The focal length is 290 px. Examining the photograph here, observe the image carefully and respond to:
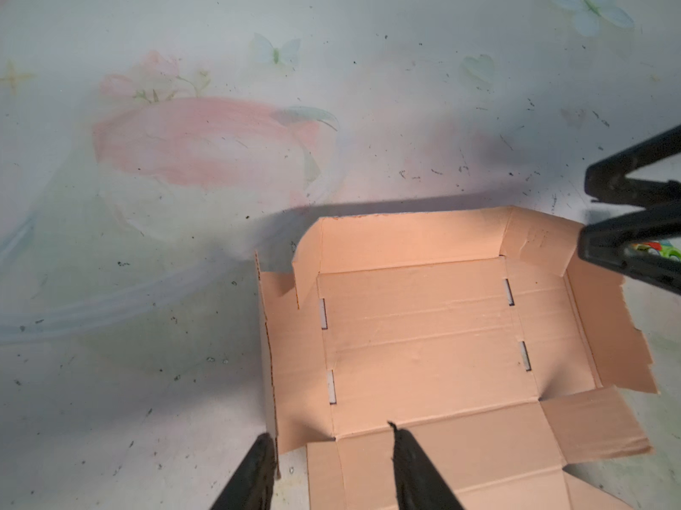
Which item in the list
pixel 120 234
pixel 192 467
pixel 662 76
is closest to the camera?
pixel 192 467

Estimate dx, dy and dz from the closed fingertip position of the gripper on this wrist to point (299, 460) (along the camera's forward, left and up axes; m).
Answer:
(0.077, 0.021, -0.060)

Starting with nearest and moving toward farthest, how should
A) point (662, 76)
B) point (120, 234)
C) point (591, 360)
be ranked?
point (120, 234) → point (591, 360) → point (662, 76)

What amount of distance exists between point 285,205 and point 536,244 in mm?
188

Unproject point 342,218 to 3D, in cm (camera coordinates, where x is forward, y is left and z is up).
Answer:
(18.8, -0.1, 2.1)

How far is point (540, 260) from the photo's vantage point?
0.222 metres

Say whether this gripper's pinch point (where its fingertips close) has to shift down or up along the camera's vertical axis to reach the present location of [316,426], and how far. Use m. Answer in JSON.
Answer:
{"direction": "down", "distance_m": 0.043}

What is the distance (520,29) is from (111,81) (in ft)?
1.296

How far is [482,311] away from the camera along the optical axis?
8.54 inches

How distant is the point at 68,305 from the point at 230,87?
193 mm

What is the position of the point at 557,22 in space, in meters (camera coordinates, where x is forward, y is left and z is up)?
(0.344, -0.237, 0.237)

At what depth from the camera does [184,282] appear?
0.626ft

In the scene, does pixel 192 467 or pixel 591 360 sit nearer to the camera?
pixel 192 467

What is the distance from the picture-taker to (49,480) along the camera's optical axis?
0.478 feet

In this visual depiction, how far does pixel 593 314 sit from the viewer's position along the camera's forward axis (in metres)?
0.214

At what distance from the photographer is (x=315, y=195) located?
0.227 m

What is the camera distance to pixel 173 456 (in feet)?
0.519

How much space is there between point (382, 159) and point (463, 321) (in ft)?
0.452

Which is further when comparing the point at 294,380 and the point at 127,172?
the point at 127,172

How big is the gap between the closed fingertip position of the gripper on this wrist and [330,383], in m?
0.096

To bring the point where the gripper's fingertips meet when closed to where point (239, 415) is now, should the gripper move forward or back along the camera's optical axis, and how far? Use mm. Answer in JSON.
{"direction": "forward", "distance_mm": 81}

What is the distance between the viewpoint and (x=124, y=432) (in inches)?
6.24

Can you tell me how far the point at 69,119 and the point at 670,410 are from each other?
499mm

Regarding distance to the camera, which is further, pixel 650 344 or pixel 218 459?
pixel 650 344

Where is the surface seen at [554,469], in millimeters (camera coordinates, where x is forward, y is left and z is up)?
(188, -145, -136)

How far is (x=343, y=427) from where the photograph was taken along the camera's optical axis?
0.175 m

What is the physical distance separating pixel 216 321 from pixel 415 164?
0.643ft
